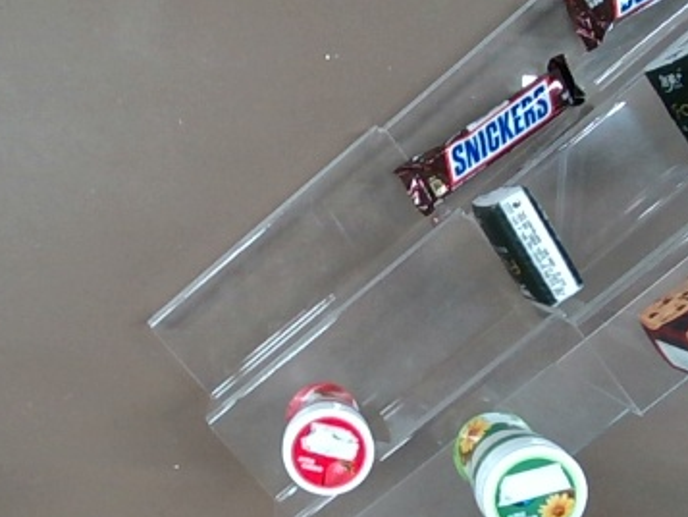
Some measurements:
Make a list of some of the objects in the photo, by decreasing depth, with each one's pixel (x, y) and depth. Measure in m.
- chocolate bar: [430, 176], 0.514 m
- chocolate bar: [511, 218], 0.426 m

